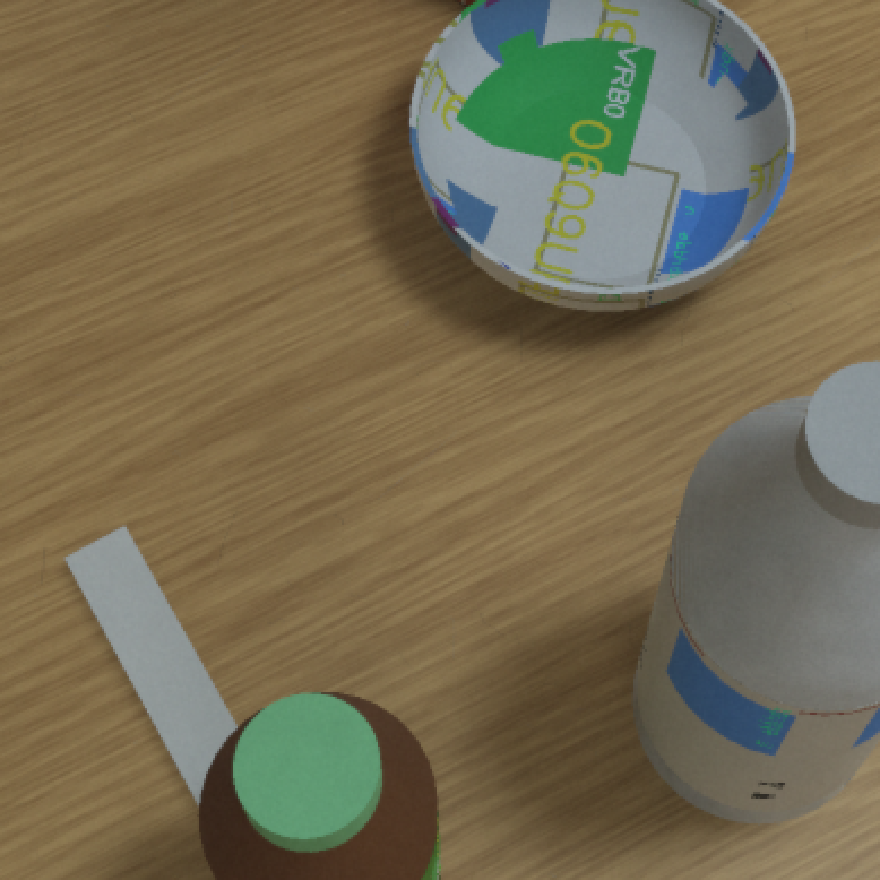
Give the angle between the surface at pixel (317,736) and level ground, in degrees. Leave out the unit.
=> 0
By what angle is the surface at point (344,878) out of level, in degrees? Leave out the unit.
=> 62
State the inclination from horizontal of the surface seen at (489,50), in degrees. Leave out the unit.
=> 59
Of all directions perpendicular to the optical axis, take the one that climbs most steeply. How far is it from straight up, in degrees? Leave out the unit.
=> 67
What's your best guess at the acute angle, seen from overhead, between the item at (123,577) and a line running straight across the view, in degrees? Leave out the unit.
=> 59
